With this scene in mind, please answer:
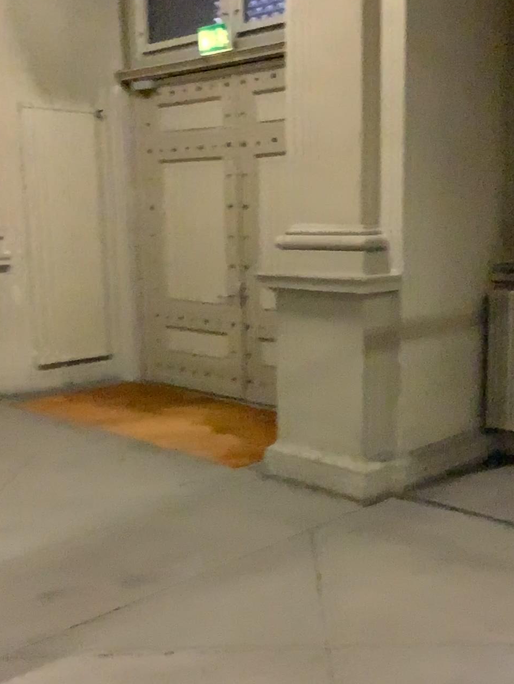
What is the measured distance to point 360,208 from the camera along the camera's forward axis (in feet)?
16.2

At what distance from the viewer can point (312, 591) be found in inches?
149

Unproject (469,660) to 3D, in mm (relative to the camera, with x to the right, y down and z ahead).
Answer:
(794, 1192, 3163)

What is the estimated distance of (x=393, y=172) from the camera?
4.83 meters

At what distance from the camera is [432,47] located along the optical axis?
4.95 m

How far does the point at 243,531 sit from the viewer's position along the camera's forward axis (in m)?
4.52

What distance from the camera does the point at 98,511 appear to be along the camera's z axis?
4.80 meters

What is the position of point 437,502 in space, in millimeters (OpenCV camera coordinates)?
(1037, 928, 4888)

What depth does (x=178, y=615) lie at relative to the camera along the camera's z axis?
3587mm

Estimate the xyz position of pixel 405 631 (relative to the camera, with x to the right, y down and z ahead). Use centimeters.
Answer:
(59, 116, 340)

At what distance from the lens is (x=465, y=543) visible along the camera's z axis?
169 inches

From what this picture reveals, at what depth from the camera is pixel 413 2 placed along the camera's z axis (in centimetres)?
475
